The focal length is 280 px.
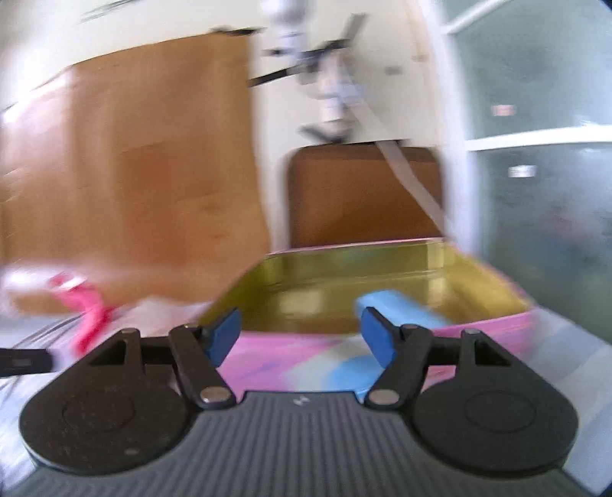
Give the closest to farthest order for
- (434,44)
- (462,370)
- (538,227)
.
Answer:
1. (462,370)
2. (538,227)
3. (434,44)

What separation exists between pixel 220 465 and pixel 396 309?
0.902 feet

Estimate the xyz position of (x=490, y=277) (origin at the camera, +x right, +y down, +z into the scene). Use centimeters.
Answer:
(20.8, 3.2, 25.5)

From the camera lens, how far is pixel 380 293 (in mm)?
334

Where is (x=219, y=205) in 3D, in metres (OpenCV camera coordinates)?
(-0.150, -0.082, 0.513)

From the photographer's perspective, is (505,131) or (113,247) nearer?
(505,131)

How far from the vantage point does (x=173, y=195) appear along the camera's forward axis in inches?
19.38

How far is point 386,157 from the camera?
20.41 inches

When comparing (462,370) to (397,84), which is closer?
(462,370)

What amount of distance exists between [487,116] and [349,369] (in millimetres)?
501

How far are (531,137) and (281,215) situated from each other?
47.3 cm

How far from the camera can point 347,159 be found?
50.7 centimetres

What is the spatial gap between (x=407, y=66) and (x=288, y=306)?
56.8cm

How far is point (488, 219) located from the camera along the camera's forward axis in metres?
0.461

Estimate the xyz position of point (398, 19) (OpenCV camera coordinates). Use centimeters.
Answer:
(23.6, -54.7, 47.7)

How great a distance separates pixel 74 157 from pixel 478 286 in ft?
2.406

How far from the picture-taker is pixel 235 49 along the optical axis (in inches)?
17.39

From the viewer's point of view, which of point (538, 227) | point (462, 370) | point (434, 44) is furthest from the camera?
point (434, 44)

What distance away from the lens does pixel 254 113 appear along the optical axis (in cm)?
48.4

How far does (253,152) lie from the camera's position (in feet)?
1.643

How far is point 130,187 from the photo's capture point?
1.542ft

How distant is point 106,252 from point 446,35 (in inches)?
33.60

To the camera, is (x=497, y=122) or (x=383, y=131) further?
(x=383, y=131)
